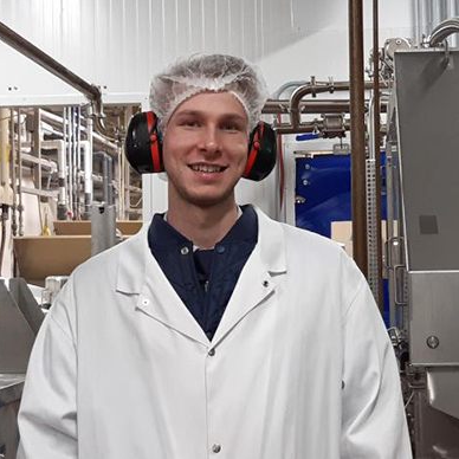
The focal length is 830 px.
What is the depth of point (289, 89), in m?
3.896
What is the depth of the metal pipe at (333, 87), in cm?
335.4
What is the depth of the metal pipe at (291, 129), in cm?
336.7
